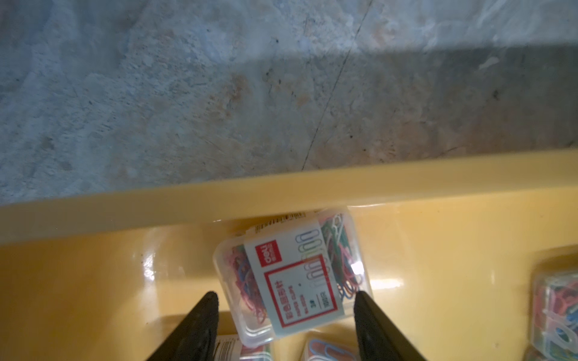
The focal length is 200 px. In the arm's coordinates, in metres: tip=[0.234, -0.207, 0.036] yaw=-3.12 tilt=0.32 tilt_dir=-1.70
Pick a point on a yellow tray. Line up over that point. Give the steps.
Yellow tray: pixel (460, 224)
Spot straight below the gripper: (285, 296)
Offset right in the image ≈ 0.106 m
Offset up in the image ≈ 0.023 m
Image right, in the arm's axes = (cos(yaw), sin(yaw)) = (cos(-3.12), sin(-3.12)) = (-1.000, -0.022)
Image up, in the arm's axes = (-sin(yaw), cos(yaw)) = (0.022, -1.000)
Move = offset right × image right + offset up × image up = 0.106 × (-1.000, -0.022) + 0.023 × (0.022, -1.000) = (-0.105, -0.025) m
Target = tip + move = (0.234, -0.207) + (-0.105, -0.025) = (0.129, -0.232) m
Length of the move = √((-0.105)² + (-0.025)²) = 0.108 m
Lined up to begin with (within 0.02 m)? 0.108 ≥ 0.02, so no
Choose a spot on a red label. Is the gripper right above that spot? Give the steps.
Red label: pixel (268, 250)
Spot straight below the gripper: (285, 296)
Offset right in the image ≈ -0.008 m
Offset up in the image ≈ 0.022 m
Image right, in the arm's axes = (cos(yaw), sin(yaw)) = (cos(-3.12), sin(-3.12)) = (-1.000, -0.022)
Image up, in the arm's axes = (-sin(yaw), cos(yaw)) = (0.022, -1.000)
Move = offset right × image right + offset up × image up = -0.008 × (-1.000, -0.022) + 0.022 × (0.022, -1.000) = (0.008, -0.022) m
Target = tip + move = (0.234, -0.207) + (0.008, -0.022) = (0.242, -0.229) m
Length of the move = √(0.008² + (-0.022)²) = 0.023 m
Lined up (within 0.02 m)? 0.023 ≥ 0.02, so no
